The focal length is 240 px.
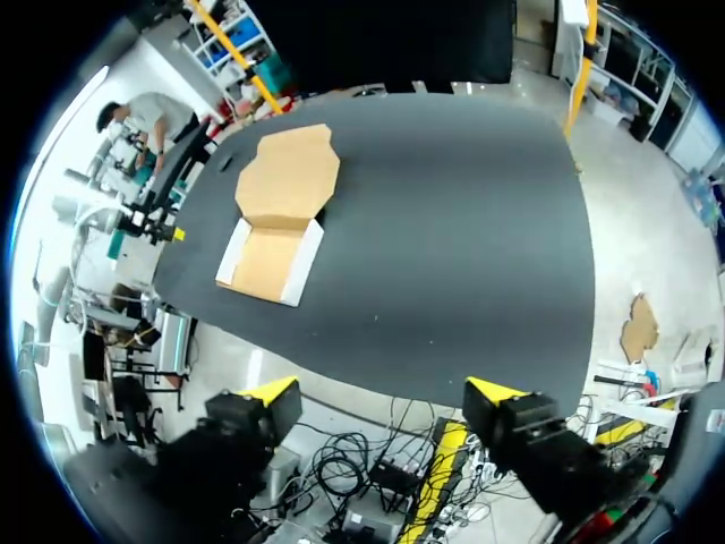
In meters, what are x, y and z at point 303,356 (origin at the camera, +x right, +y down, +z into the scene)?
(-0.122, 0.106, 0.358)

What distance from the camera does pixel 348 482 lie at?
83.1cm

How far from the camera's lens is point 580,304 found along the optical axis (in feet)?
0.89

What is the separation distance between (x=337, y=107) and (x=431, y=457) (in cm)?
133.1

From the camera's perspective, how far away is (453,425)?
874 mm

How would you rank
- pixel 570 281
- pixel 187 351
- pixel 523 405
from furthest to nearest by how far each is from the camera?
pixel 187 351 → pixel 570 281 → pixel 523 405

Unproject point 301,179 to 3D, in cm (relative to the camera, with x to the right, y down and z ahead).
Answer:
(-13.5, -19.5, 36.9)

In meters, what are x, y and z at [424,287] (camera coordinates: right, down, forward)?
(0.066, -0.005, 0.341)

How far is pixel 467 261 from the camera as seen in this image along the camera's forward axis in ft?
1.10

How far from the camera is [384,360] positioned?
0.33m

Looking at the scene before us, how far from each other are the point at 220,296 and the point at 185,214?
468 mm

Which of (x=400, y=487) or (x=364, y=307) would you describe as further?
(x=400, y=487)

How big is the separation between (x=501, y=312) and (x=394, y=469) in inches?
35.97

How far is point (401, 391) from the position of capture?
31.0 centimetres

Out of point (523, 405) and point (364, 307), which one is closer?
point (523, 405)

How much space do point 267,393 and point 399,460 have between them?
103.1 centimetres

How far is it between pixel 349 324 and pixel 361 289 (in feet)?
0.19

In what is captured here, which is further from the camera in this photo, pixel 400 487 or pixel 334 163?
pixel 400 487

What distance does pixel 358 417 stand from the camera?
953 mm

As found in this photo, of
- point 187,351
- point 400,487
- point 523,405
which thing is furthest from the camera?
point 187,351

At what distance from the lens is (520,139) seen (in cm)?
37.1

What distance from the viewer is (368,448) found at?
2.878ft

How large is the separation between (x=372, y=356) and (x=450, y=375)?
11.4cm
